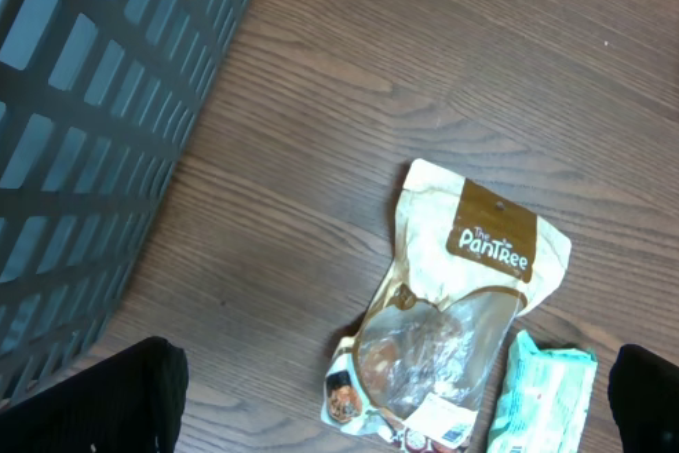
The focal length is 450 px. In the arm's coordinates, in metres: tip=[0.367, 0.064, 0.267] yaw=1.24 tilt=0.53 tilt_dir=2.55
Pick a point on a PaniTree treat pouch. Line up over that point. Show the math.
PaniTree treat pouch: pixel (482, 255)
Spot straight below the gripper: (343, 264)
Error right in the picture ≈ 0.100 m
Error up in the picture ≈ 0.011 m
Picture right, in the arm's axes = (cos(yaw), sin(yaw)) = (cos(1.24), sin(1.24)) = (0.325, 0.946)
Picture up, in the arm's axes = (-sin(yaw), cos(yaw)) = (-0.946, 0.325)
Move = error right × picture right + error up × picture up = 0.100 × (0.325, 0.946) + 0.011 × (-0.946, 0.325) = (0.022, 0.098) m
New position = tip + move = (0.367, 0.064) + (0.022, 0.098) = (0.389, 0.162) m
Distance to move = √(0.022² + 0.098²) = 0.100 m
Already lined up (within 0.02 m)? 0.100 ≥ 0.02, so no
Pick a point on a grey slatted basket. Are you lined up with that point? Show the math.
Grey slatted basket: pixel (91, 41)
Spot straight below the gripper: (343, 264)
Error right in the picture ≈ -0.102 m
Error up in the picture ≈ 0.097 m
Picture right, in the arm's axes = (cos(yaw), sin(yaw)) = (cos(1.24), sin(1.24)) = (0.325, 0.946)
Picture up, in the arm's axes = (-sin(yaw), cos(yaw)) = (-0.946, 0.325)
Move = error right × picture right + error up × picture up = -0.102 × (0.325, 0.946) + 0.097 × (-0.946, 0.325) = (-0.125, -0.065) m
New position = tip + move = (0.367, 0.064) + (-0.125, -0.065) = (0.242, -0.001) m
Distance to move = √((-0.125)² + (-0.065)²) = 0.141 m
Lined up (within 0.02 m)? 0.141 ≥ 0.02, so no
